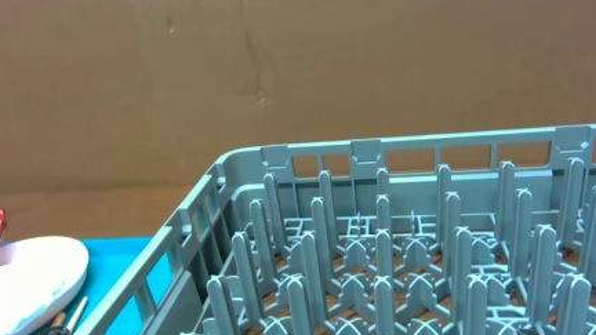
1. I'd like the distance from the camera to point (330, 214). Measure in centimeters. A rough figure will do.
Approximately 43 centimeters.
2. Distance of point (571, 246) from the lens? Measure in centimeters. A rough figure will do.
Approximately 39 centimeters.
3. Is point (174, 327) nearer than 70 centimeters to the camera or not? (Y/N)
Y.
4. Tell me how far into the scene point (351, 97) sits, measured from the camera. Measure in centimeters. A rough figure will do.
Approximately 59 centimeters.
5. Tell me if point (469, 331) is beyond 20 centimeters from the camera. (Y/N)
Y.
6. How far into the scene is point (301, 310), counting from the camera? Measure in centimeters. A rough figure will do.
Approximately 28 centimeters.
